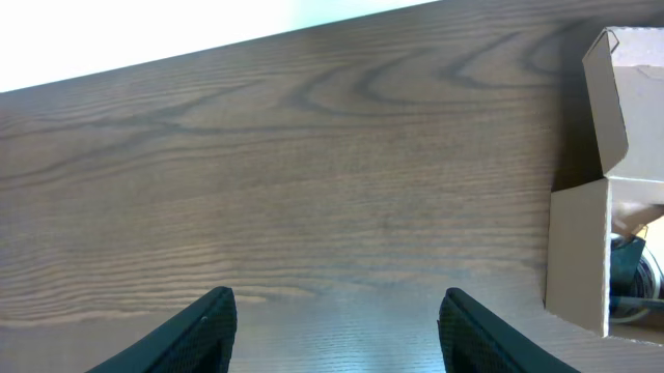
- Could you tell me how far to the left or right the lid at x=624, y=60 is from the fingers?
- Right 0.297 metres
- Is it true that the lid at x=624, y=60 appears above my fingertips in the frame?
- Yes
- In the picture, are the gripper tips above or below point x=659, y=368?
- Above
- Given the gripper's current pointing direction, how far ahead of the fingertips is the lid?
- 0.295 metres
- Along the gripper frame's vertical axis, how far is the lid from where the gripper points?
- Up 0.038 metres
